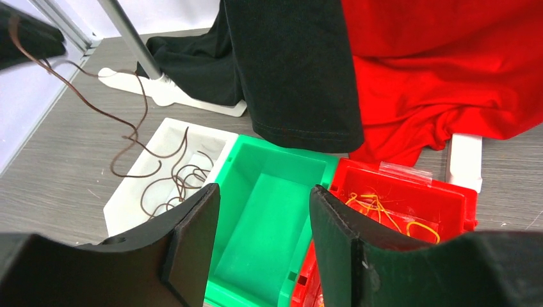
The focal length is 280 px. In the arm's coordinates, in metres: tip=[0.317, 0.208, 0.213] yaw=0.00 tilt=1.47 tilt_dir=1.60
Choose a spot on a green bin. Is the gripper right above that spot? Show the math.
Green bin: pixel (275, 185)
Spot straight below the gripper: (301, 249)
Offset right in the image ~ -0.038 m
Offset up in the image ~ 0.105 m
Image right, in the arm's axes = (cos(yaw), sin(yaw)) = (cos(0.00), sin(0.00)) = (1.000, 0.000)
Image up, in the arm's axes = (-sin(yaw), cos(yaw)) = (0.000, 1.000)
Move = offset right * image right + offset up * image up = -0.038 * (1.000, 0.000) + 0.105 * (0.000, 1.000) = (-0.038, 0.105) m
Goal = tip + move = (0.317, 0.208) + (-0.038, 0.105) = (0.279, 0.313) m
Distance to move = sqrt((-0.038)**2 + 0.105**2) = 0.112 m
Lined up (within 0.02 m)? 0.112 >= 0.02, so no
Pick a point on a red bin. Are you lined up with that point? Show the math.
Red bin: pixel (448, 198)
Spot straight below the gripper: (301, 249)
Offset right in the image ~ 0.133 m
Offset up in the image ~ 0.036 m
Image right, in the arm's axes = (cos(yaw), sin(yaw)) = (cos(0.00), sin(0.00)) = (1.000, 0.000)
Image up, in the arm's axes = (-sin(yaw), cos(yaw)) = (0.000, 1.000)
Move = offset right * image right + offset up * image up = 0.133 * (1.000, 0.000) + 0.036 * (0.000, 1.000) = (0.133, 0.036) m
Goal = tip + move = (0.317, 0.208) + (0.133, 0.036) = (0.450, 0.244) m
Distance to move = sqrt(0.133**2 + 0.036**2) = 0.138 m
Lined up (within 0.02 m)? 0.138 >= 0.02, so no
